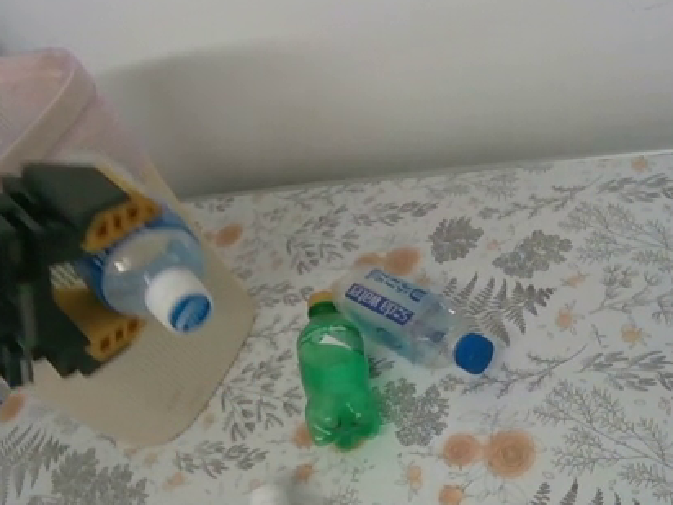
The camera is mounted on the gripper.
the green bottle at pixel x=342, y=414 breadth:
5.9 centimetres
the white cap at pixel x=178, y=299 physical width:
3.5 centimetres
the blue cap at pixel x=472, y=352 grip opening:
3.3 centimetres
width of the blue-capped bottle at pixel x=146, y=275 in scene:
5.6 centimetres
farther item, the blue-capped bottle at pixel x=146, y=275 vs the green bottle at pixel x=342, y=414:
the green bottle
